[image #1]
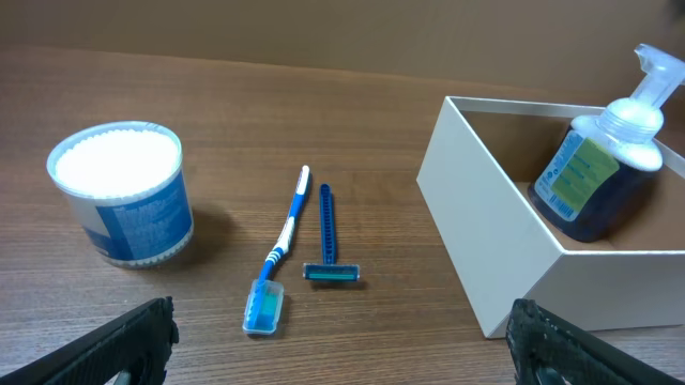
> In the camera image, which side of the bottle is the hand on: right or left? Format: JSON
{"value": "left"}
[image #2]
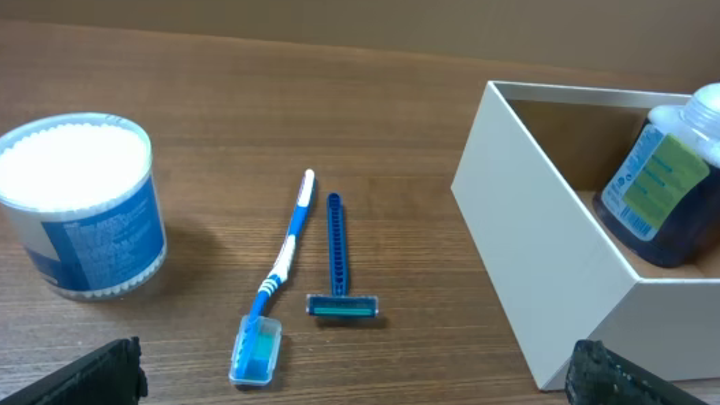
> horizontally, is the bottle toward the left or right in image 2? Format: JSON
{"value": "right"}
